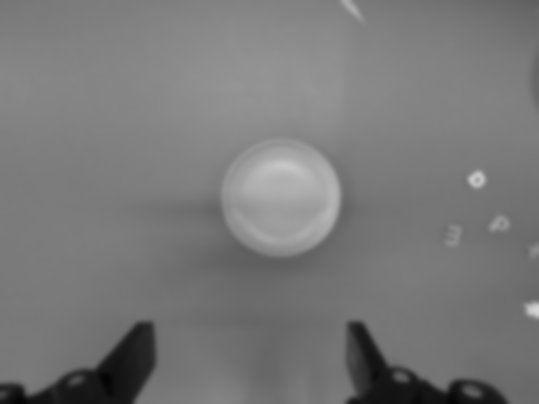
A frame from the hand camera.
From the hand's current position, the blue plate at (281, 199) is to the right.
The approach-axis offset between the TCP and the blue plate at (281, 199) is 40.2 centimeters.
